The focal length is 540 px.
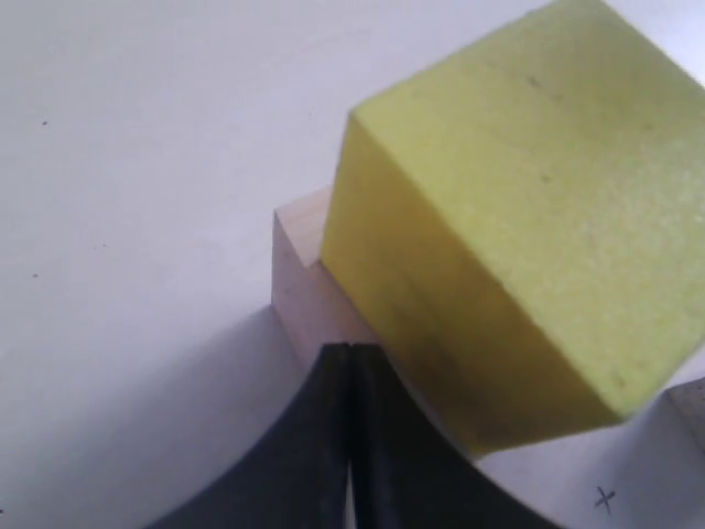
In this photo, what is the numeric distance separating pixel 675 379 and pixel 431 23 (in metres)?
0.206

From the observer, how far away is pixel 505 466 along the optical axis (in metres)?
0.198

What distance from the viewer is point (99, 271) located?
0.206 meters

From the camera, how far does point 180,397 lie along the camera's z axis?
19.1 centimetres

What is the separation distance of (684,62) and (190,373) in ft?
1.019

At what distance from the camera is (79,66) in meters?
0.244

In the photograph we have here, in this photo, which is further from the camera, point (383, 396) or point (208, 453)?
point (208, 453)

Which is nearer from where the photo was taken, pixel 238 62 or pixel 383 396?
pixel 383 396

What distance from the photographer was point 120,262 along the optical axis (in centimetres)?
20.8

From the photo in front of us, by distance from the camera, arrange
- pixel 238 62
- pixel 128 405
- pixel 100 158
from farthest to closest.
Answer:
pixel 238 62, pixel 100 158, pixel 128 405

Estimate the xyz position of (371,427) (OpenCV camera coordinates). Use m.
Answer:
(0.003, 0.028, 0.083)

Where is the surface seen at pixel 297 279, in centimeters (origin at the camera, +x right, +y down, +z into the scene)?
(-1.4, 1.1, 14.9)

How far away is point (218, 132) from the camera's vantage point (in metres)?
0.241

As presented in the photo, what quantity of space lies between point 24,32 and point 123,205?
102 mm

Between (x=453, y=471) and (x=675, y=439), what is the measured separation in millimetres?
187

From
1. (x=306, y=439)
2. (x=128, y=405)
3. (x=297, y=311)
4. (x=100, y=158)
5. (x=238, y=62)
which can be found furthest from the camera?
(x=238, y=62)

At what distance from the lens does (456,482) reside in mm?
69

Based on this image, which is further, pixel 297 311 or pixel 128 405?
pixel 128 405

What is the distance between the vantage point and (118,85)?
0.243 metres

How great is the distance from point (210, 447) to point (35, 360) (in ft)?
0.222

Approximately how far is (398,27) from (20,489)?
0.258 m

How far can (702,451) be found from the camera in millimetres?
212

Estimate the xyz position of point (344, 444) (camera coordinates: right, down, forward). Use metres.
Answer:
(-0.001, 0.033, 0.087)
